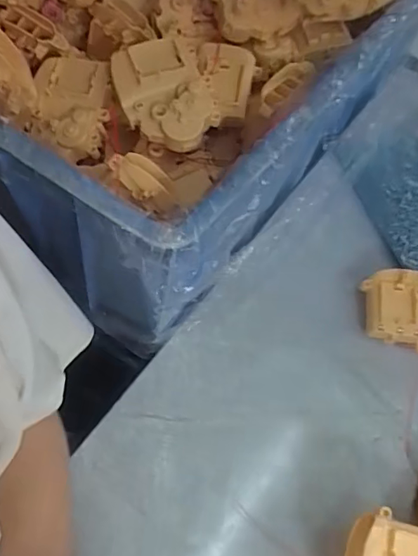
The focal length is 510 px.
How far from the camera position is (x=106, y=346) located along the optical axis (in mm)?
526

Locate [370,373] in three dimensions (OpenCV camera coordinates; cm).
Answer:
(14.5, 9.0, 48.4)

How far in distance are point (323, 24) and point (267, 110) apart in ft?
0.439

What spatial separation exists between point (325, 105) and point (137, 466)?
322 mm

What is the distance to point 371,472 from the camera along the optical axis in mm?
435

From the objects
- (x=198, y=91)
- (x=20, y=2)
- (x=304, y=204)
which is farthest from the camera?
(x=304, y=204)

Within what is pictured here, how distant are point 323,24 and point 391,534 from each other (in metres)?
0.432

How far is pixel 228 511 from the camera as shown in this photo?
15.81 inches

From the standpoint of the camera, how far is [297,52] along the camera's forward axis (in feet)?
1.560

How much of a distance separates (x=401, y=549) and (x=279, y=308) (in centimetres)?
22.3

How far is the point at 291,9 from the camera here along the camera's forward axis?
46.9cm

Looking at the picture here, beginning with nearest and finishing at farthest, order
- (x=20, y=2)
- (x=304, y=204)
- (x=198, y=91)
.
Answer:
(x=198, y=91) < (x=20, y=2) < (x=304, y=204)

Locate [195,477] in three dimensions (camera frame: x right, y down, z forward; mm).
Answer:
(-14, 166, 411)

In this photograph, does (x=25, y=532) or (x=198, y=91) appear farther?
(x=198, y=91)

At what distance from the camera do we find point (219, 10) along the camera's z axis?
0.475m

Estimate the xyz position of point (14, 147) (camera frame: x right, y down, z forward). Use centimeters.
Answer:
(-13.4, -8.8, 33.6)

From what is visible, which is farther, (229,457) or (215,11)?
(215,11)

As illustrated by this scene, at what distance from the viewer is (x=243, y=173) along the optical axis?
35.3 centimetres

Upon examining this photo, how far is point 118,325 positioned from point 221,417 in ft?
0.427

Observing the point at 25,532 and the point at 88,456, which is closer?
the point at 25,532

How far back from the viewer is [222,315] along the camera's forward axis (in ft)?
1.586

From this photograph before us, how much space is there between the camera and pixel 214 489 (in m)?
0.409

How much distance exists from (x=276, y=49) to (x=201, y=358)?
288mm
